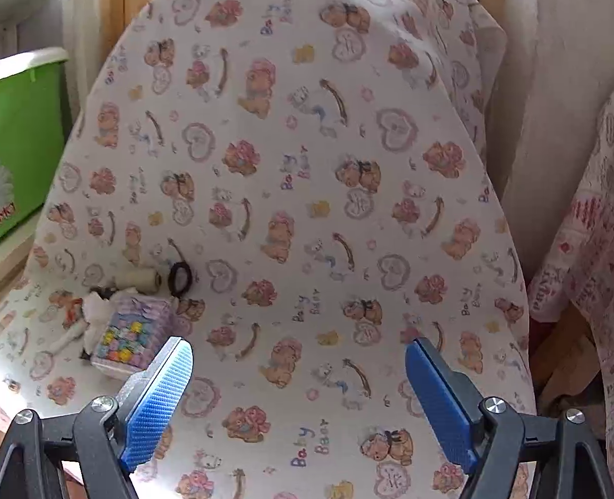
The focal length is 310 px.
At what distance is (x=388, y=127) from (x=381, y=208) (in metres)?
0.071

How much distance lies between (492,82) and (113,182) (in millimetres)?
492

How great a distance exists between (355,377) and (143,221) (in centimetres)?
25.7

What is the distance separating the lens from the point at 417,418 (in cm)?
19.4

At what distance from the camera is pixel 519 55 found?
0.280 meters

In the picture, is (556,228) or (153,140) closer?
(153,140)

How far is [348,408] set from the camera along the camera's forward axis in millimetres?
203

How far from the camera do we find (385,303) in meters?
0.290

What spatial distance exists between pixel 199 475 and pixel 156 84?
319 millimetres

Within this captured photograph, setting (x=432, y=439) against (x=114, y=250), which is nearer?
(x=432, y=439)

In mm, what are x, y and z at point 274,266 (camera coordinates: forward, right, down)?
(292, -31, 16)

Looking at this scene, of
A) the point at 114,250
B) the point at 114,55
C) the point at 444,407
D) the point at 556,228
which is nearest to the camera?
the point at 444,407

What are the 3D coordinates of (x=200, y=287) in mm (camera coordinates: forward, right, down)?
(299, -107, 38)

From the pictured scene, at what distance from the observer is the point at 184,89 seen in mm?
232

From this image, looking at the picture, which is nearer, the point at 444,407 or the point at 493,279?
the point at 444,407

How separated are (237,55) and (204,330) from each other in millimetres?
236

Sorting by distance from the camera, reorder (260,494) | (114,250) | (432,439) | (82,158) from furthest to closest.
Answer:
(114,250)
(82,158)
(432,439)
(260,494)

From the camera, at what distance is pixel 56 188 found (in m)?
0.260

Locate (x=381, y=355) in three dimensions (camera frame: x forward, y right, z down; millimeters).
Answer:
(244, 63, 88)

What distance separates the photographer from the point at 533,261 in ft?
1.238

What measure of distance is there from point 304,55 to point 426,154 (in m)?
0.122

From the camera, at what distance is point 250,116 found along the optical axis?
235 mm

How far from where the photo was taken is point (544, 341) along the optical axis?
423mm
